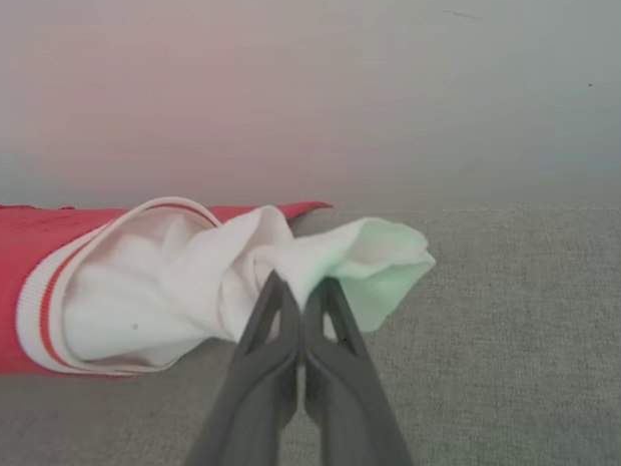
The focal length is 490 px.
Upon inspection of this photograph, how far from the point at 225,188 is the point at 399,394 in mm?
289

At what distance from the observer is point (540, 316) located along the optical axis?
218 millimetres

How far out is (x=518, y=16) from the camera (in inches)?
11.55

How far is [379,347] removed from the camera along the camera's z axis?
224 millimetres

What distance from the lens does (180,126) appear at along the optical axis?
397 millimetres

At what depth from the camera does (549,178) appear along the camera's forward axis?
39.8cm

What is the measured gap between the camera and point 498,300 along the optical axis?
0.745ft

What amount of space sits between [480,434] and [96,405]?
6.54 inches

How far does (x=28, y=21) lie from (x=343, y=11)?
0.734 feet

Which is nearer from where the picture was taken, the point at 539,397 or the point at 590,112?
the point at 539,397

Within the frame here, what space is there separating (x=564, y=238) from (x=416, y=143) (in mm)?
161

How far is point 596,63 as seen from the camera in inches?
12.24

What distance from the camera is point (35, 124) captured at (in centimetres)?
41.4

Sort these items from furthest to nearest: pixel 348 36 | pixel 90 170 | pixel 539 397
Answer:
pixel 90 170, pixel 348 36, pixel 539 397

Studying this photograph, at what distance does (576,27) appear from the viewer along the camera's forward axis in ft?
0.966

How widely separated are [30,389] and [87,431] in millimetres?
46

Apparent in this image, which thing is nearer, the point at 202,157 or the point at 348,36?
the point at 348,36

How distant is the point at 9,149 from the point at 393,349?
403 mm

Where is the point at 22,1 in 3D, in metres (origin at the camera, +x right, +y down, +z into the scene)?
(-0.199, -0.160, 0.325)

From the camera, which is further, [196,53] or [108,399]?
[196,53]

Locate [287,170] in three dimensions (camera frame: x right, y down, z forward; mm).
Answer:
(-19, -53, 424)

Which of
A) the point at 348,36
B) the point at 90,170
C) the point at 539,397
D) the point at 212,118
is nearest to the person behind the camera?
the point at 539,397

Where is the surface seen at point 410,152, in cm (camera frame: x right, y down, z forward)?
(7.9, -6.4, 39.3)
